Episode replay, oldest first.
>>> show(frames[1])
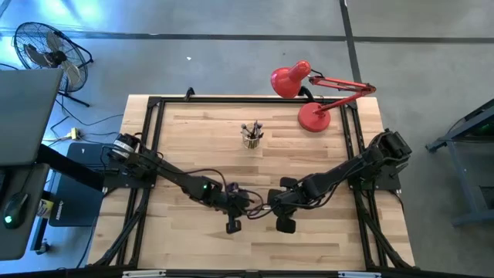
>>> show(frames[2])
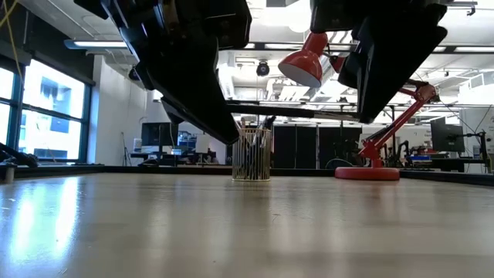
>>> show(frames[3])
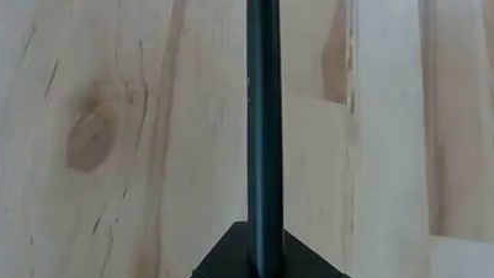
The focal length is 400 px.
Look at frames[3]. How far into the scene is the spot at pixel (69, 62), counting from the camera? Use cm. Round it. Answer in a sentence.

The depth of the spot at pixel (69, 62) is 16 cm.

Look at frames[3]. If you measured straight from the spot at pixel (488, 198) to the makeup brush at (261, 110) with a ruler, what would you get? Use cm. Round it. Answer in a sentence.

The real-world distance between the spot at pixel (488, 198) and the makeup brush at (261, 110) is approximately 17 cm.

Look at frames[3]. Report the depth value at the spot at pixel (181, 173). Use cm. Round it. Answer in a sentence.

The picture puts the spot at pixel (181, 173) at a depth of 16 cm.

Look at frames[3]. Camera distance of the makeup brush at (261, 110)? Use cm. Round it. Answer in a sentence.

Along the camera's viewing axis, the makeup brush at (261, 110) is 9 cm out.

